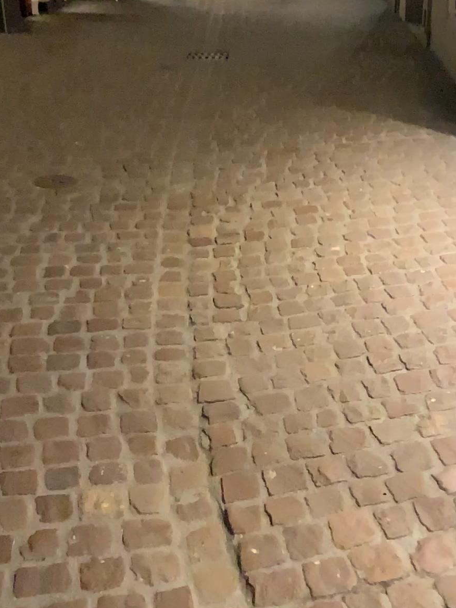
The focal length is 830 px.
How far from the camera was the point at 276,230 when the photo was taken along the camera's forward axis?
10.9 feet

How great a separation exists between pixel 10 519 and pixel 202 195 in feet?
6.81

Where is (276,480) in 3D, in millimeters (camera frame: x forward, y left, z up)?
(2009, -116, -416)

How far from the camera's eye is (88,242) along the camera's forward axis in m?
3.25

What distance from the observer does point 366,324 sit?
2609 millimetres

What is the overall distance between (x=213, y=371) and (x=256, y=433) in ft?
1.06

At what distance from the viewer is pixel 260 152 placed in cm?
422

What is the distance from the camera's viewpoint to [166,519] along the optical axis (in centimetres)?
191

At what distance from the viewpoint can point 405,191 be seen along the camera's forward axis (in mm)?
3599

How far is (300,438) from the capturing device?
2.14 metres

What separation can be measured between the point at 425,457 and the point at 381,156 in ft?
7.63

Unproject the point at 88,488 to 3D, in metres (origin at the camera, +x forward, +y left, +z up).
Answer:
(2.00, 0.32, -0.43)

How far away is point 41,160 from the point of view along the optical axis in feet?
13.6

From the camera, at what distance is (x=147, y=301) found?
282cm

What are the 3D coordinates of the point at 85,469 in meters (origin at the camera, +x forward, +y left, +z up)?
(2.06, 0.34, -0.39)
